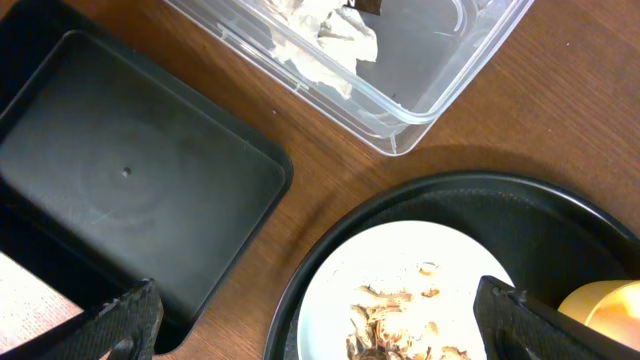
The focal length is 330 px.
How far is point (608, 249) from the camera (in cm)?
28.8
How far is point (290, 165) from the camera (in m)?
0.29
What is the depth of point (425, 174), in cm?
29.9
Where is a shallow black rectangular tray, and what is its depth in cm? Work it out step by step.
Pixel: (145, 183)
Endpoints: (33, 272), (166, 73)
Size in the image = √((166 − 33)² + (272 − 73)²) = 239 px
Physical size ≈ 19.6 cm
Distance from the camera = focal length × physical size ÷ size in the image = 330 × 19.6 ÷ 239 = 27.1 cm
